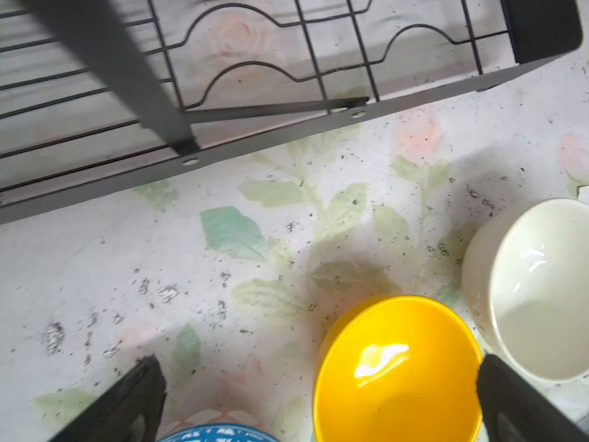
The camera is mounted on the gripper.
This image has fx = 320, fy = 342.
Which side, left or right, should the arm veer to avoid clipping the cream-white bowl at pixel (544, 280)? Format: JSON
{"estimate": "left"}
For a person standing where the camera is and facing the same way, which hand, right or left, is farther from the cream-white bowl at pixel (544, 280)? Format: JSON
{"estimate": "left"}
